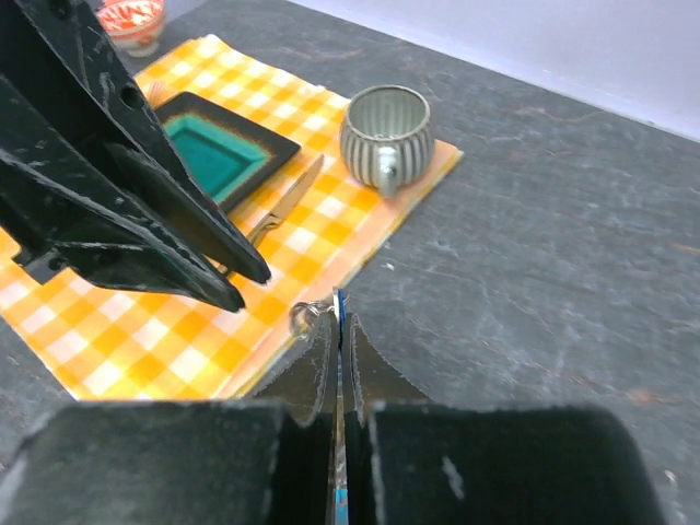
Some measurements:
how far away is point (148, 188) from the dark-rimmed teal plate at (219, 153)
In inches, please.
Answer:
About 14.3 inches.
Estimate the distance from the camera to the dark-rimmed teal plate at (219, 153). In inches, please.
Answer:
About 19.9 inches.
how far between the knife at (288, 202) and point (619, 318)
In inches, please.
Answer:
About 13.2 inches.
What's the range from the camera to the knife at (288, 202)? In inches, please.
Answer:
About 18.2 inches.
